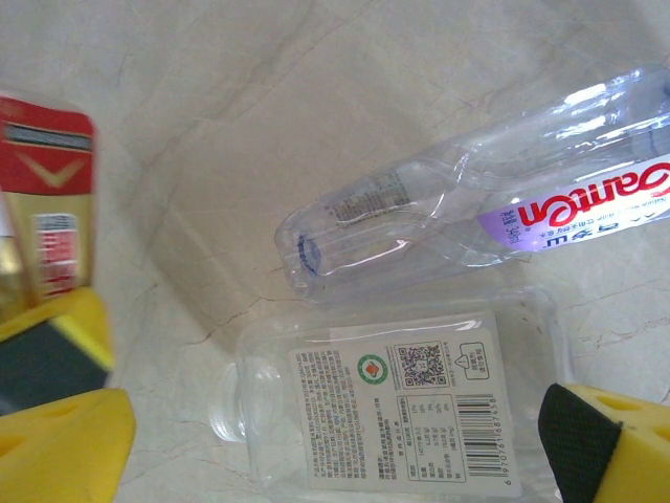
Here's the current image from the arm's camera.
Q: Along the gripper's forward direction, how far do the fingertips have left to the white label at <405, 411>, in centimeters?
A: 4.9
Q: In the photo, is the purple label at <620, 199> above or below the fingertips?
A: Above.
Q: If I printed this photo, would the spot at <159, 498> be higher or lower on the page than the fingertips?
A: Lower.
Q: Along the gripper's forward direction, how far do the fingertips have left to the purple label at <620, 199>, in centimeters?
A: 6.1
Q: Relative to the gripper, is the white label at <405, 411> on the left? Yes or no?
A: No.
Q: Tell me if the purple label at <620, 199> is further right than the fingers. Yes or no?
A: Yes.
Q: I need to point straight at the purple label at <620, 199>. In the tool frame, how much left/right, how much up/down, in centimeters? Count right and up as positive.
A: [9.4, 2.9]
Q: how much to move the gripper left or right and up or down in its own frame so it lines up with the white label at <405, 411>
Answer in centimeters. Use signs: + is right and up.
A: [2.8, -5.4]
